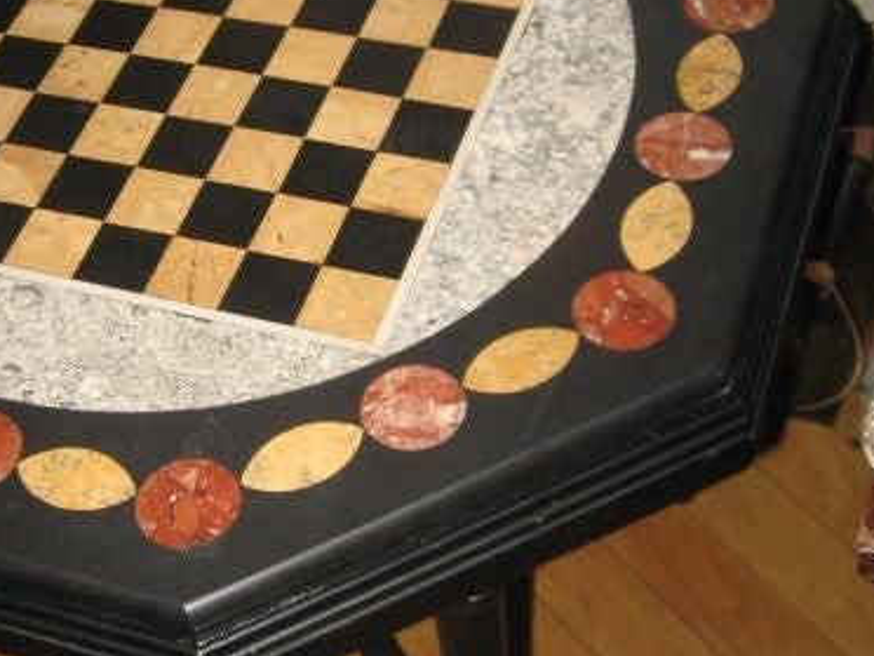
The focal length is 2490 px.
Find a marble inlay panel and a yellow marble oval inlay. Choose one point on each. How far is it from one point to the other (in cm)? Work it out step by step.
Marble inlay panel: pixel (200, 349), depth ≈ 138.7 cm
Yellow marble oval inlay: pixel (304, 457), depth ≈ 133.2 cm
Difference in the image plane ≈ 8.1 cm
Depth difference = 138.7 − 133.2 = 5.5 cm
Distance = √(difference in the image plane² + depth difference²) = √(8.1² + 5.5²) = 9.8 cm
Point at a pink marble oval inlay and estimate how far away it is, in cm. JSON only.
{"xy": [186, 504], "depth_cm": 132.6}
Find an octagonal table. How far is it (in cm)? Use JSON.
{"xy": [236, 229], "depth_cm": 144.5}
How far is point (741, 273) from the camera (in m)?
1.374
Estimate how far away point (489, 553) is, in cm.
132.3
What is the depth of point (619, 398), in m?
1.332
